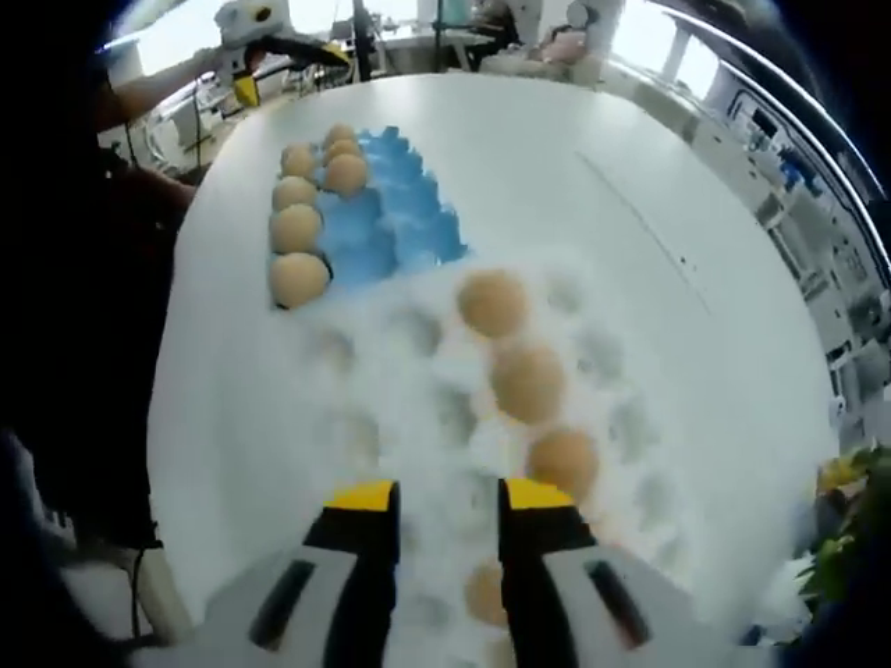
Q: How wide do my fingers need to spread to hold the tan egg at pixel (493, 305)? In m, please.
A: 0.038 m.
